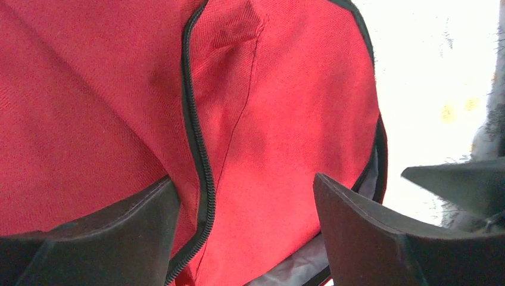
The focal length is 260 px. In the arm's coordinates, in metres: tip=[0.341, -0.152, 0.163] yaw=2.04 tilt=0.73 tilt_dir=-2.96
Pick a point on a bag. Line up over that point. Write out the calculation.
Bag: pixel (211, 93)
Spot straight below the gripper: (237, 161)
Gap right in the picture: about -0.018 m
Gap up in the picture: about 0.048 m
Picture right, in the arm's axes = (cos(yaw), sin(yaw)) = (cos(2.04), sin(2.04)) = (-0.452, 0.892)
Picture up, in the arm's axes = (-sin(yaw), cos(yaw)) = (-0.892, -0.452)
Move = gap right * picture right + gap up * picture up = -0.018 * (-0.452, 0.892) + 0.048 * (-0.892, -0.452) = (-0.035, -0.038) m
Goal = tip + move = (0.341, -0.152) + (-0.035, -0.038) = (0.306, -0.190) m
Length of the move = sqrt((-0.035)^2 + (-0.038)^2) = 0.052 m
Lined up to begin with (within 0.02 m)? 0.052 >= 0.02, so no
